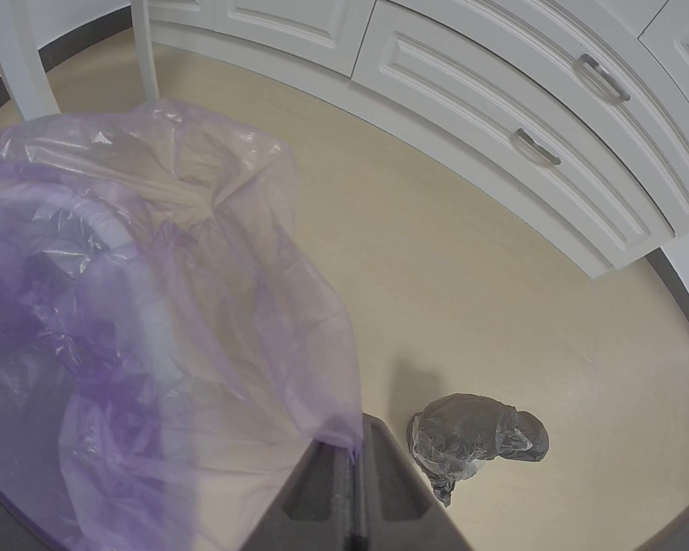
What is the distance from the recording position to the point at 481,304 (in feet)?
1.39

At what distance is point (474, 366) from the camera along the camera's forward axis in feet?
1.21

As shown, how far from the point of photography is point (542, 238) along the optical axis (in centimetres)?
56.4

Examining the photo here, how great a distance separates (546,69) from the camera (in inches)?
11.90

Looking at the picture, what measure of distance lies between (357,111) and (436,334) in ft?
1.69

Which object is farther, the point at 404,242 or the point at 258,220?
the point at 404,242

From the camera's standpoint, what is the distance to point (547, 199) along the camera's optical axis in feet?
1.58

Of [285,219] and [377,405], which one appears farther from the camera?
[285,219]

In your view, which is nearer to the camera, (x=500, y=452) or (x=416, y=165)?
(x=500, y=452)

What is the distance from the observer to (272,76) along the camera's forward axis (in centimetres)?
56.4

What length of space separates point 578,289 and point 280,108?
83.1 cm

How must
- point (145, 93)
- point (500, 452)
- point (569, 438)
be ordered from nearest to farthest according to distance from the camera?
point (500, 452) < point (569, 438) < point (145, 93)

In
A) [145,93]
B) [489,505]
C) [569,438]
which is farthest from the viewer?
[145,93]

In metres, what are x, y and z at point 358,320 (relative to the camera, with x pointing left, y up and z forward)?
(-0.019, -0.061, 0.355)

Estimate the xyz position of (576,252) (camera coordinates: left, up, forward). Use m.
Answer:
(-0.588, 0.060, 0.538)

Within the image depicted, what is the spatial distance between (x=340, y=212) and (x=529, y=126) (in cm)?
39.7

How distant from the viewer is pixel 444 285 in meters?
0.42

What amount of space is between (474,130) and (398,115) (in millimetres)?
167

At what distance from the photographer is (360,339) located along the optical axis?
344mm

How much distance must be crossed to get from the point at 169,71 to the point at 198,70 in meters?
0.08

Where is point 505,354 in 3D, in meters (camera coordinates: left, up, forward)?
(-0.268, -0.132, 0.390)

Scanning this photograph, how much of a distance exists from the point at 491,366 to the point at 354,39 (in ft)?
2.11

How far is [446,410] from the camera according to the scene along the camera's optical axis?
21.6cm
